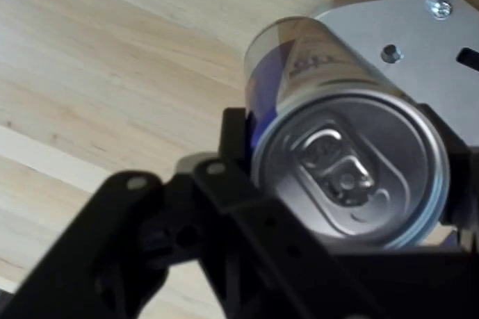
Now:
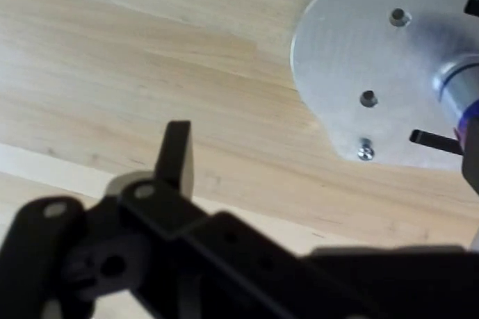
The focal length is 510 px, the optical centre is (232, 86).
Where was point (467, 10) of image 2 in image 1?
[459, 58]
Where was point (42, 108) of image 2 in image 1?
[8, 80]
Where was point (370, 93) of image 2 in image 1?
hidden
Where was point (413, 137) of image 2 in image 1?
hidden
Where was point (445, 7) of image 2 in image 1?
[439, 52]
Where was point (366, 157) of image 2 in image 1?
hidden
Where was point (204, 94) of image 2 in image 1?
[180, 94]
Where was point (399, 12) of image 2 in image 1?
[391, 49]
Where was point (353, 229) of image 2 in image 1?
hidden
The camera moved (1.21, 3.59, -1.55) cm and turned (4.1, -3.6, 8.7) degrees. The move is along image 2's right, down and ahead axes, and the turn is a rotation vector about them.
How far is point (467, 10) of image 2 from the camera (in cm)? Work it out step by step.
Match in image 1: (459, 58)
Lens distortion: small
Corrected for the turn = (459, 58) rotated by (-4.1, 3.6, -8.7) degrees = (493, 57)
Shift in y = 57 - 10 = 47 px
Pixels from centre = 57 - 86 = -29 px
Depth = (focal length * move down - pixels from centre * move ahead) / shift = (510 * 3.59 - (-29) * (-1.55)) / 47 = (1830.9 - 44.95) / 47 = 1785.95 / 47 = 38.0 cm
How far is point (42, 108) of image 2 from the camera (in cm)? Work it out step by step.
Match in image 1: (8, 80)
Lens distortion: small
Corrected for the turn = (8, 80) rotated by (-4.1, 3.6, -8.7) degrees = (49, 147)
Shift in y = 147 - 108 = 39 px
Pixels from centre = 147 - 86 = 61 px
Depth = (focal length * move down - pixels from centre * move ahead) / shift = (510 * 3.59 - 61 * (-1.55)) / 39 = (1830.9 - (-94.55)) / 39 = 1925.45 / 39 = 49.4 cm
